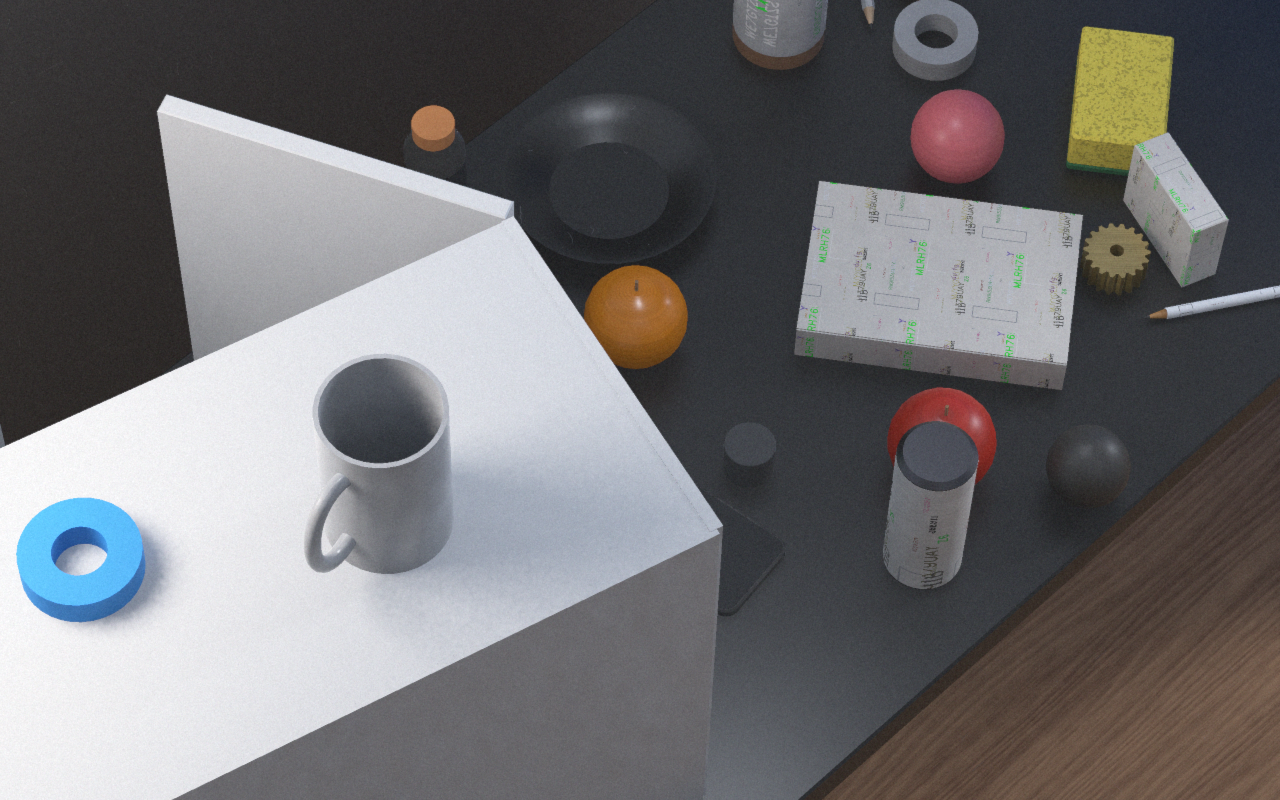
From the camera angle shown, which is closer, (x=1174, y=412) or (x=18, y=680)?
(x=18, y=680)

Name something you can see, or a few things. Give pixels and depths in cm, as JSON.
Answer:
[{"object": "sponge", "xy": [1118, 97], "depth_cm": 275.2}, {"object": "gear", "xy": [1115, 259], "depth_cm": 269.5}]

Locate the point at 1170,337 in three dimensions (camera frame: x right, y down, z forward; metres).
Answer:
(0.371, -0.044, 2.687)

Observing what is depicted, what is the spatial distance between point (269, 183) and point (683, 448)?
1.298ft

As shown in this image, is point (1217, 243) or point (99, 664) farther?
point (1217, 243)

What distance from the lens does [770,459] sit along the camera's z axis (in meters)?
2.596

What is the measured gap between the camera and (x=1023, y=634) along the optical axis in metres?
3.372

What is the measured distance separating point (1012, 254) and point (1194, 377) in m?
0.152

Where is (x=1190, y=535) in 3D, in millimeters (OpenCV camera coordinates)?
(491, 121, 3429)

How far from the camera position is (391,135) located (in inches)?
128.41

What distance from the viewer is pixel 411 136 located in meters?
2.676

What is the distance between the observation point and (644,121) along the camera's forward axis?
9.074ft

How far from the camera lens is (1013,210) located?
2.705 m

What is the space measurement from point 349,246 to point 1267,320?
686 mm

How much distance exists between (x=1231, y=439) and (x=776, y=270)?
35.37 inches

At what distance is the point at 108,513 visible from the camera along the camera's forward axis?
2.181 m

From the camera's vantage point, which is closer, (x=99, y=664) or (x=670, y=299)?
(x=99, y=664)

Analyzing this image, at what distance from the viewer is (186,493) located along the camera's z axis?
2212 mm
